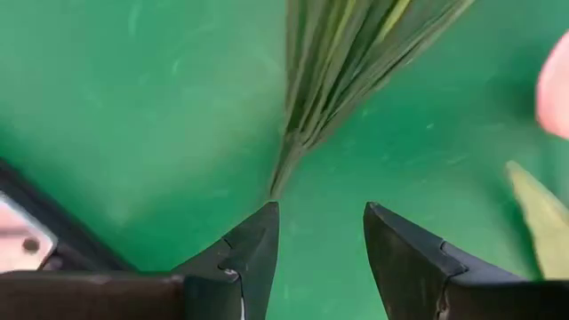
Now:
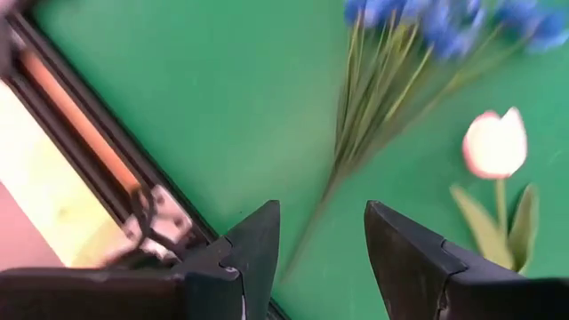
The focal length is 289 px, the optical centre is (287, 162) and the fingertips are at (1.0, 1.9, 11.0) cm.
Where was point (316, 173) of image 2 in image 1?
[258, 141]
